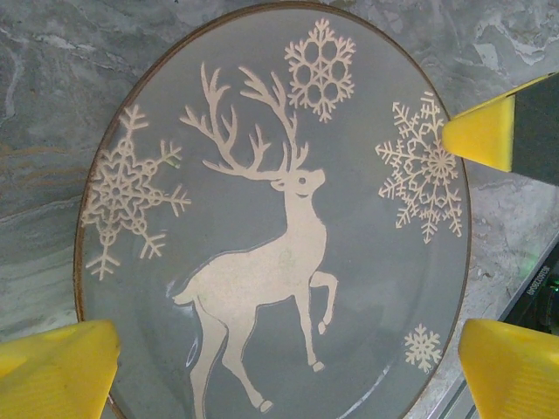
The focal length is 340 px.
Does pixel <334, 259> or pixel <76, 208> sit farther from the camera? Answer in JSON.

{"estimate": "pixel <334, 259>"}

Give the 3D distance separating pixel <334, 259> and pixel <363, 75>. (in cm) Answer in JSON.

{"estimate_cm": 9.3}

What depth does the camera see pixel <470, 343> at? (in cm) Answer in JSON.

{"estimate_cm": 8.8}

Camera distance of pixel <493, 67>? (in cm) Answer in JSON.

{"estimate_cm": 27.2}

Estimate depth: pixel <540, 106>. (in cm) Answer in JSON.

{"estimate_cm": 14.9}

